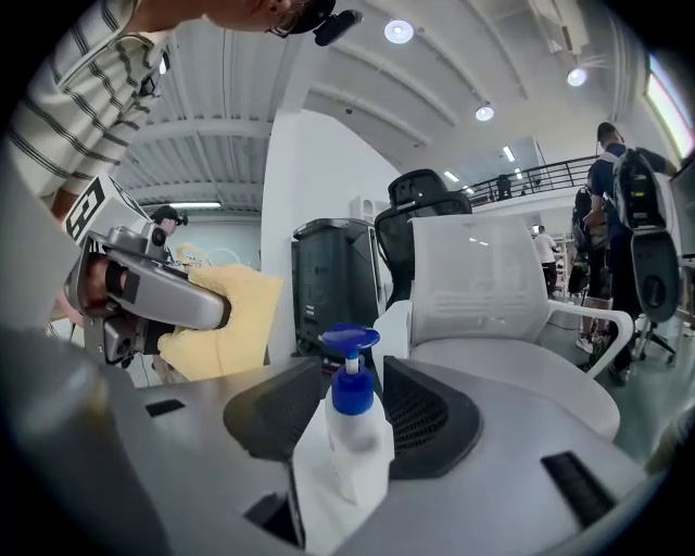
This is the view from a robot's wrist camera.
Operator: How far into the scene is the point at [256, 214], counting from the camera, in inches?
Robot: Roughly 148.7 in.
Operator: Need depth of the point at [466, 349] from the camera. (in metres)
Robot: Roughly 0.399 m.
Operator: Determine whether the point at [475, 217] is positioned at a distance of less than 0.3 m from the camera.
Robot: No.
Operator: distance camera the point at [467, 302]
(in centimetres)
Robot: Roughly 45.0 cm.
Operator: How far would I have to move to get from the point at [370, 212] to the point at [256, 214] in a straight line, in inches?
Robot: Roughly 122.7 in.
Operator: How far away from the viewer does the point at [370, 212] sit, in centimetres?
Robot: Roughly 237.6 cm.
